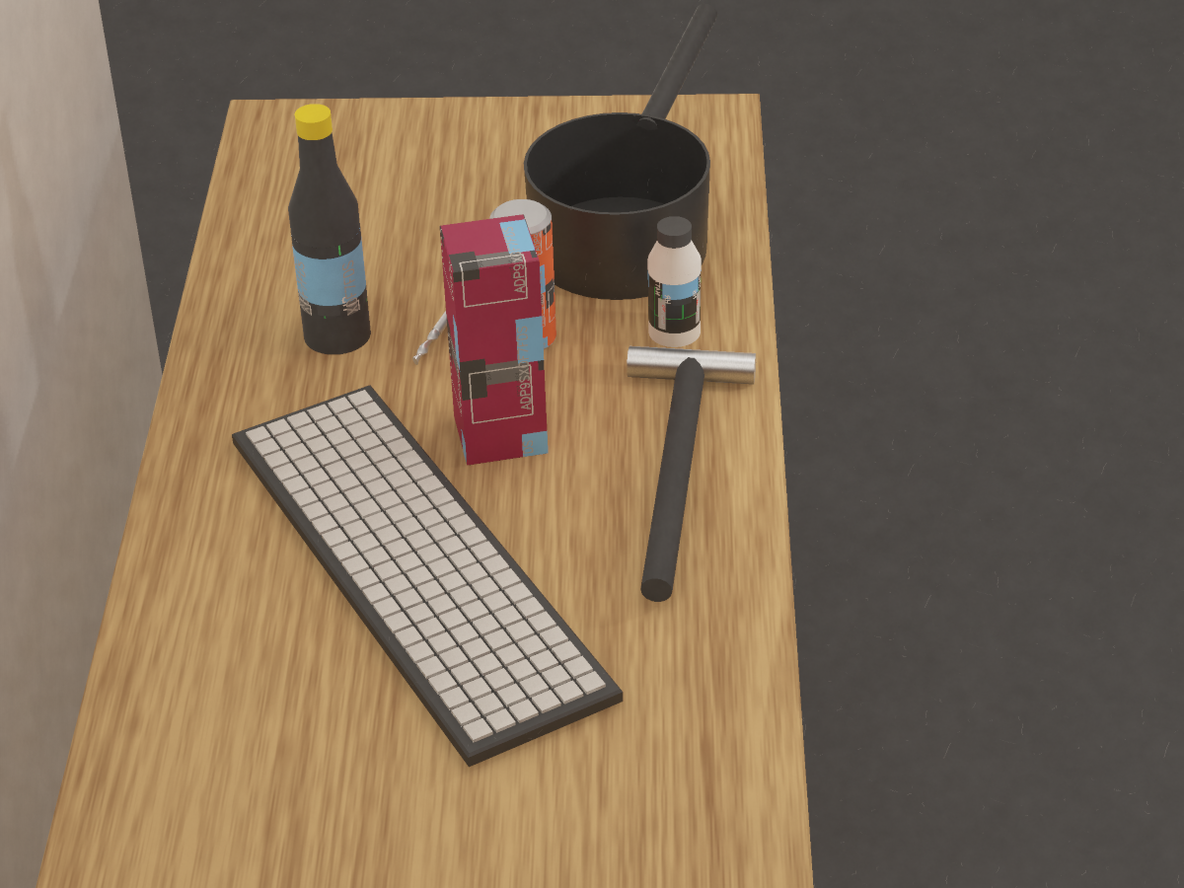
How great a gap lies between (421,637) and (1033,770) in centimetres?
114.4

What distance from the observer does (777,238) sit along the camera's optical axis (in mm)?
3628

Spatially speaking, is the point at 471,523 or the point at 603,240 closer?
the point at 471,523

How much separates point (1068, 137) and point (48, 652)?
2.114 meters

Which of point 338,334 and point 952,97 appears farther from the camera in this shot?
point 952,97

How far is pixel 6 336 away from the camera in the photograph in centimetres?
210.4

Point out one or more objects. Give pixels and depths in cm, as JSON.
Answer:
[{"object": "pot", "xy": [623, 181], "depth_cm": 234.3}, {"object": "keyboard", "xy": [426, 575], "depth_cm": 192.6}]

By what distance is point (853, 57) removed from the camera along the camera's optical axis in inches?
158.36

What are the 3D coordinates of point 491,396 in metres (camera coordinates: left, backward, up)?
(0.082, -2.014, 0.039)

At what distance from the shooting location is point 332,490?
200.8 centimetres

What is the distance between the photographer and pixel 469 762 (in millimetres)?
1784

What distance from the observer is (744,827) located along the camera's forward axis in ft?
5.706

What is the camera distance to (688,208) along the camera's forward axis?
7.217 ft

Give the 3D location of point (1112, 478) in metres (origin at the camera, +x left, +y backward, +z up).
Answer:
(-0.676, -3.190, -0.044)

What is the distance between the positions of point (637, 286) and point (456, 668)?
51.1 centimetres

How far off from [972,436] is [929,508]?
0.527 ft

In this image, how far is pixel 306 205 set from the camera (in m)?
2.087

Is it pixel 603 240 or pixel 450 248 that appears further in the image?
pixel 603 240
